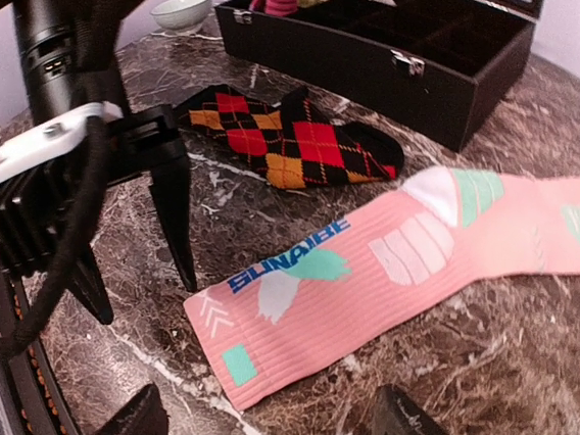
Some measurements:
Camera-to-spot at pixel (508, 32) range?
Looking through the camera, the spot at pixel (508, 32) is about 34.9 cm away.
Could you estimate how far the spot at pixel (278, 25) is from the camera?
The camera sees the spot at pixel (278, 25) at a depth of 34.8 cm.
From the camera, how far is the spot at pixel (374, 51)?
The spot at pixel (374, 51) sits 28.6 cm from the camera.
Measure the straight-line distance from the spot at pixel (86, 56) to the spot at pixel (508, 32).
The spot at pixel (508, 32) lies at a distance from the spot at pixel (86, 56) of about 46.4 cm.
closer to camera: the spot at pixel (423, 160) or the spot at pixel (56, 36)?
Comparing the spot at pixel (423, 160) with the spot at pixel (56, 36), the nearer to the camera is the spot at pixel (56, 36).
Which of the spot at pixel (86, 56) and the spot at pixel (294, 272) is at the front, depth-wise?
Of the two, the spot at pixel (86, 56) and the spot at pixel (294, 272), the one nearest the camera is the spot at pixel (86, 56).
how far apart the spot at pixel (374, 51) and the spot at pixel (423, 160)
The spot at pixel (423, 160) lies at a distance from the spot at pixel (374, 51) of about 10.7 cm.
